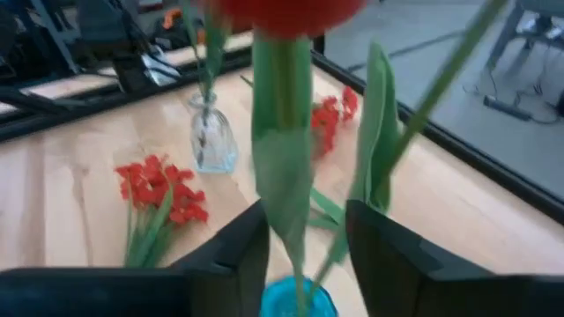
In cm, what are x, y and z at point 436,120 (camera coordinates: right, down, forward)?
(104.1, -27.6, 193.8)

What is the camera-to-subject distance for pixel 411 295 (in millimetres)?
62

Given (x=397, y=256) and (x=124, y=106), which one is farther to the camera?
(x=124, y=106)

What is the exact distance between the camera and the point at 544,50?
246.8 cm

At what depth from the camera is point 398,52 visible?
2621 mm

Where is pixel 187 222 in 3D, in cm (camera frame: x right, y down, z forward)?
(-12.0, 7.7, 35.4)

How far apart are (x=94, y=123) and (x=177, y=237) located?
1.047 feet

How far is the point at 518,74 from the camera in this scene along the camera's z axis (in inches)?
90.05

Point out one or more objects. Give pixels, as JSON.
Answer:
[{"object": "clear vase", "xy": [212, 140]}]

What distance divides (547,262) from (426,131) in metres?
0.228

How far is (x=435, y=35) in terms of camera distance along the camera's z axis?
9.382 ft

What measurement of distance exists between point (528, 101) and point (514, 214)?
227.1 cm

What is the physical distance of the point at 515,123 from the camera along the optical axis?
186.3cm

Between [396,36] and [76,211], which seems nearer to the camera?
[76,211]

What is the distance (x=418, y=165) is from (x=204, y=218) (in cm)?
30.8

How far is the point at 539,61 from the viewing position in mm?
2388

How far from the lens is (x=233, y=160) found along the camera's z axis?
0.427 metres

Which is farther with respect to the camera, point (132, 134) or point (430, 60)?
point (430, 60)
